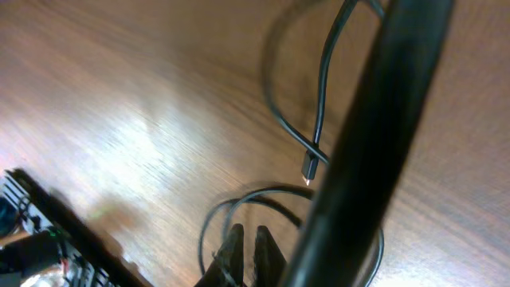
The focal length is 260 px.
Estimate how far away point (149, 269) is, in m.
0.387
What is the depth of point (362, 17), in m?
0.221
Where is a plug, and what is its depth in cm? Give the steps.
Position in the image: (311, 162)
Edges: (305, 183), (313, 153)
Apparent span = √((313 - 305)² + (183 - 153)²) = 31 px
Actual span ≈ 3.2 cm
Distance = focal length · actual span / apparent span = 260 · 3.2 / 31 = 26.8 cm
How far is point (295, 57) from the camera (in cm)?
25.1
